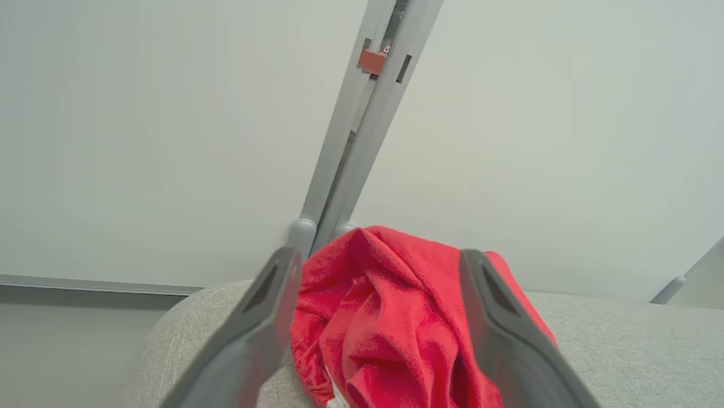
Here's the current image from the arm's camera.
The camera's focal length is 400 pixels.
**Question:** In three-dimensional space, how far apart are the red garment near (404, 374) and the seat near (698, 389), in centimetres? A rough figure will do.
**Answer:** 37 centimetres

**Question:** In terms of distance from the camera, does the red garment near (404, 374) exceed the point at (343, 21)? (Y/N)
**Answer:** N

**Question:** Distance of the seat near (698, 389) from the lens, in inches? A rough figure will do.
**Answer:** 14 inches

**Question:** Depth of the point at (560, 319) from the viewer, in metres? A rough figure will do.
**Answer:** 0.39 metres

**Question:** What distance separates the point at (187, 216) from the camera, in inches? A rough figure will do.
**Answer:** 22 inches

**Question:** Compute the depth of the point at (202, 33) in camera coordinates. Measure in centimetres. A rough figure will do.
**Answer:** 44 centimetres

